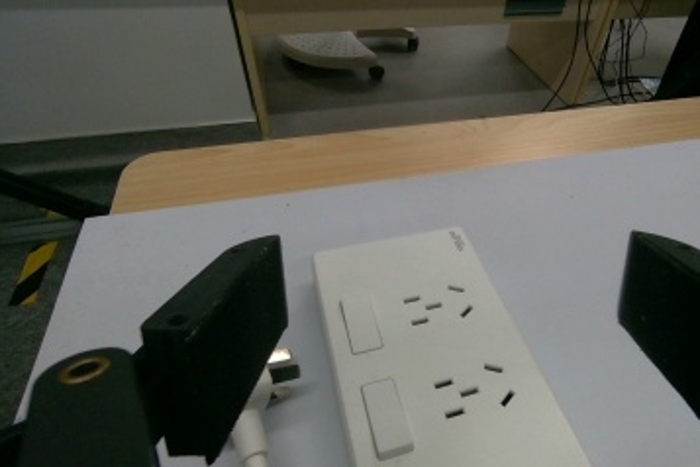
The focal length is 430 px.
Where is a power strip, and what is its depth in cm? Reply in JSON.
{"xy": [450, 403], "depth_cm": 17.3}
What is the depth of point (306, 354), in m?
0.211
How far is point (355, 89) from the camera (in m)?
1.694
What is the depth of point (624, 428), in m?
0.194
